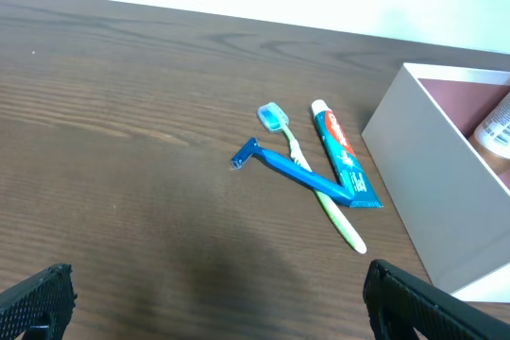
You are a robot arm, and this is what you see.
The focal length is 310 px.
Which direction, left or right, aligns the end effector with the box at pixel column 450, row 195? Reply in plain English.
Answer:
Right!
the bottle at pixel column 490, row 140 less than 160 millimetres from the end effector fingertips
True or false?
Answer:
false
